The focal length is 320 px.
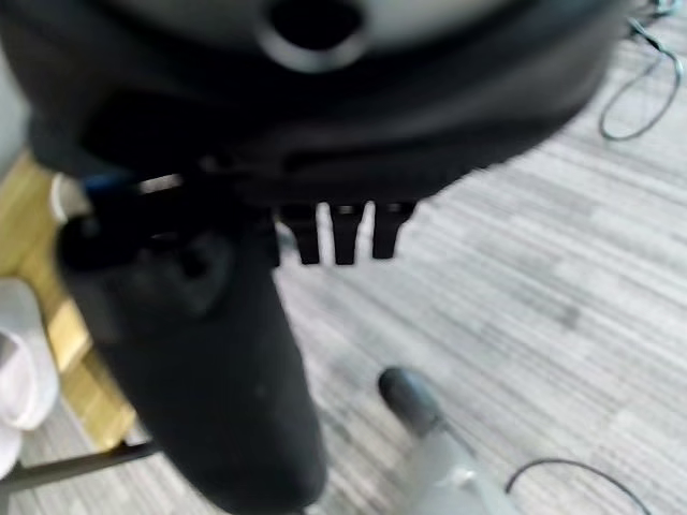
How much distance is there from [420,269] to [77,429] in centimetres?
84.6

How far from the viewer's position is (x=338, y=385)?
571mm

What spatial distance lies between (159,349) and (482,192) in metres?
0.614

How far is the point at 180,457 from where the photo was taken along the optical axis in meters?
0.081

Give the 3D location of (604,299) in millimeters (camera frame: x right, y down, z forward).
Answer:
(399, 48, 490)

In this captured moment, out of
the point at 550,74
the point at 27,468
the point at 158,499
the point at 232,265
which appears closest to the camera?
the point at 550,74

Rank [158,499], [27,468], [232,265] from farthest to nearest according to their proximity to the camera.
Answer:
[158,499] > [27,468] > [232,265]

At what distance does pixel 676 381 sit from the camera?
437 mm

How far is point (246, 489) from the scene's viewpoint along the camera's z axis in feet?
0.288

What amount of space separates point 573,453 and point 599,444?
0.036 metres

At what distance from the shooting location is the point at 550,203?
54.7 cm

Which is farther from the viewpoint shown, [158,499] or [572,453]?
[158,499]

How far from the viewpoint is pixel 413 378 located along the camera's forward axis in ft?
1.733

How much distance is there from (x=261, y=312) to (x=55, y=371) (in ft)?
1.580

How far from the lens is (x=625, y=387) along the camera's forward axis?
1.493 ft

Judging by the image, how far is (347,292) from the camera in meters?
0.611

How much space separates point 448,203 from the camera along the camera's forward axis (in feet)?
1.954

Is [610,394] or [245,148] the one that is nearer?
[245,148]

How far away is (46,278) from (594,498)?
2.691ft

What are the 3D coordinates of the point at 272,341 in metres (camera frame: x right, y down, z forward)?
(-0.017, 0.018, 0.077)

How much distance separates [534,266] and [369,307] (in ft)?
0.925

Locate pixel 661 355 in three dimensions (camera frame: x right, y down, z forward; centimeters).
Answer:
(45.2, 12.4, 45.1)

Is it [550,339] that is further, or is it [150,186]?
[550,339]
